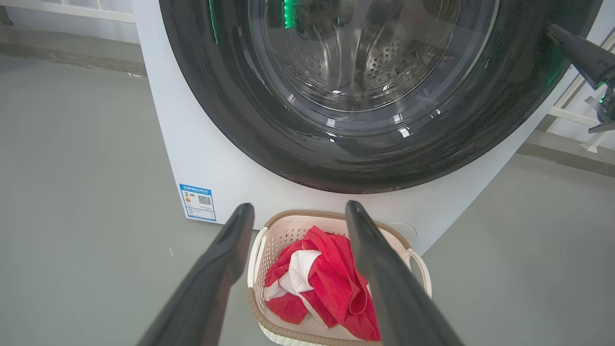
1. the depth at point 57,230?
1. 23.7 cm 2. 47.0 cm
2. 47.0 cm
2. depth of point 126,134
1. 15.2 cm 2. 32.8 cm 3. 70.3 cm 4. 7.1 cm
3. 70.3 cm
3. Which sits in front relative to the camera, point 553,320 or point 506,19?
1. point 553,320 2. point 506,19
2. point 506,19
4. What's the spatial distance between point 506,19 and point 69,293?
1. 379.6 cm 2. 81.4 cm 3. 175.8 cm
2. 81.4 cm
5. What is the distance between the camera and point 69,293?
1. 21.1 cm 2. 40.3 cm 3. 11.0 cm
2. 40.3 cm
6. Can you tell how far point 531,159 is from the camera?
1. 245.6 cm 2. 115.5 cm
2. 115.5 cm
